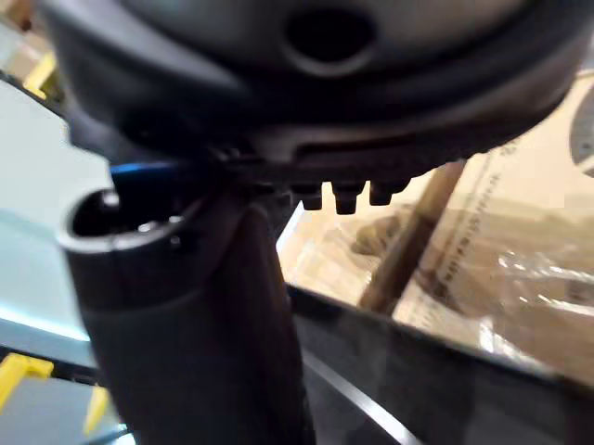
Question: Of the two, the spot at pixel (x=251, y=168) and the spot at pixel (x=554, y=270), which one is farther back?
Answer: The spot at pixel (x=554, y=270)

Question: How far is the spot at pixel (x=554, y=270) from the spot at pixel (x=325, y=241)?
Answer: Around 13.3 cm

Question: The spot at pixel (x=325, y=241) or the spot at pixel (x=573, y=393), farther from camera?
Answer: The spot at pixel (x=325, y=241)

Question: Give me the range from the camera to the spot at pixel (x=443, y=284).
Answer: Around 14.3 cm

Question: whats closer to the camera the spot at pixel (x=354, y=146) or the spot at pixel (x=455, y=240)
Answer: The spot at pixel (x=354, y=146)

